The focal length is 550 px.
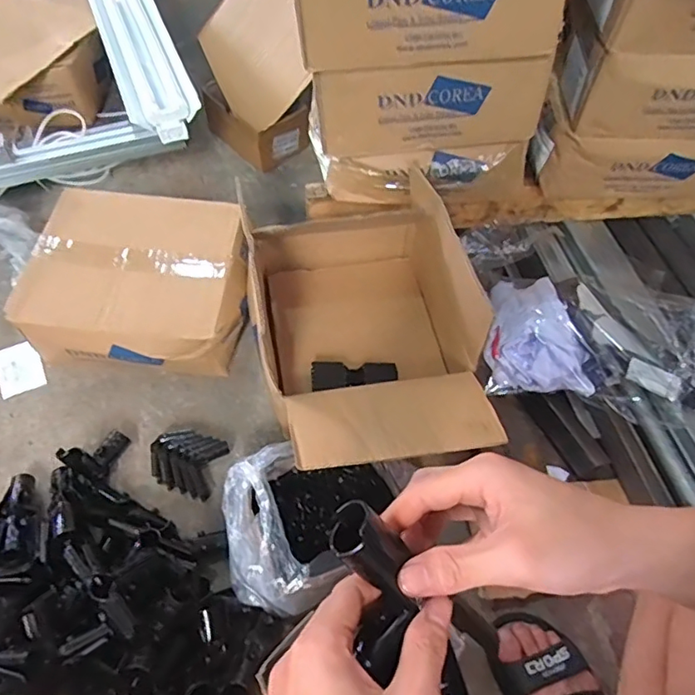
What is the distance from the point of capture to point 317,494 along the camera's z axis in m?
0.777

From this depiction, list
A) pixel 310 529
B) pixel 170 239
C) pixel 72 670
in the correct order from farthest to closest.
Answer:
1. pixel 170 239
2. pixel 310 529
3. pixel 72 670

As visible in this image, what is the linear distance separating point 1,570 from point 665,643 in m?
0.722

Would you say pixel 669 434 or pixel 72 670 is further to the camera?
pixel 669 434

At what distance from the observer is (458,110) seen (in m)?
0.739

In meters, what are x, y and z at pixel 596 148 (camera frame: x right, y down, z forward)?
(0.378, -0.302, 0.829)

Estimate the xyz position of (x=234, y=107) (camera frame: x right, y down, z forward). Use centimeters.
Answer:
(-23.4, -49.8, 113.3)

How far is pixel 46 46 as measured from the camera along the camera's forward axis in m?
1.131

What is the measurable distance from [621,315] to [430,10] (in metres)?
0.518

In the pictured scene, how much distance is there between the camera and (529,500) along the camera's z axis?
294mm

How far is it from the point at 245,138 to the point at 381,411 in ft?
2.420

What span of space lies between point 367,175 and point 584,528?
67.8cm

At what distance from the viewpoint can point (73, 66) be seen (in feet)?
3.721

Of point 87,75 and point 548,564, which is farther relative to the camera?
point 87,75

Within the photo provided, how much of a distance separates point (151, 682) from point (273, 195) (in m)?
0.870

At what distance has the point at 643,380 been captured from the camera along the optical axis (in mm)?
806

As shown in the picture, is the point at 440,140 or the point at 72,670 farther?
the point at 440,140

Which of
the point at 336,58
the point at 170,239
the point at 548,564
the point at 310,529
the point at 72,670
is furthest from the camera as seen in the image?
the point at 170,239

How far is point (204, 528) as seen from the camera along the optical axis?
2.504 feet

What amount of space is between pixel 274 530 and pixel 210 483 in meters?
0.189

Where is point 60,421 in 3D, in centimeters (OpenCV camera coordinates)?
(-44.6, 11.4, 84.7)

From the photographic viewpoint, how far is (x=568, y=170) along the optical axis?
866mm

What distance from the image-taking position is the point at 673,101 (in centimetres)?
74.8
